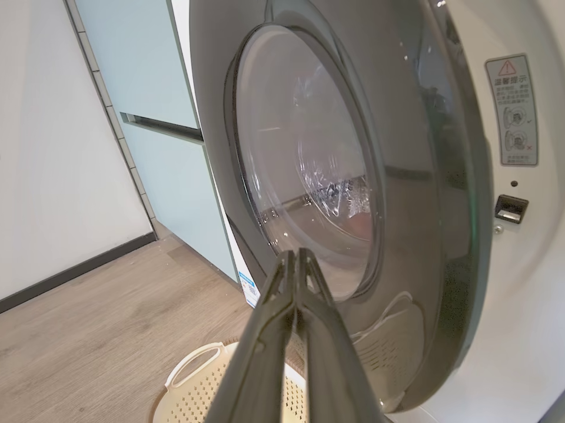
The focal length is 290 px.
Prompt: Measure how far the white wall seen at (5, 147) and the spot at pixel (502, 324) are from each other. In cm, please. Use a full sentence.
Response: distance from the white wall seen at (5, 147) to the spot at pixel (502, 324) is roughly 121.0 centimetres

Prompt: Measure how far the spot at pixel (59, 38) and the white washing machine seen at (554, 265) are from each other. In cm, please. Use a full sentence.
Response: distance from the spot at pixel (59, 38) to the white washing machine seen at (554, 265) is roughly 118.1 centimetres

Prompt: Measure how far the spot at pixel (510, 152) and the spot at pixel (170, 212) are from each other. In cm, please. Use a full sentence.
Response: distance from the spot at pixel (510, 152) to the spot at pixel (170, 212) is roughly 94.1 centimetres

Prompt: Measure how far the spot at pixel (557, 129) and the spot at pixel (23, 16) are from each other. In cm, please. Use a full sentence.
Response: distance from the spot at pixel (557, 129) to the spot at pixel (23, 16) is roughly 115.1 centimetres

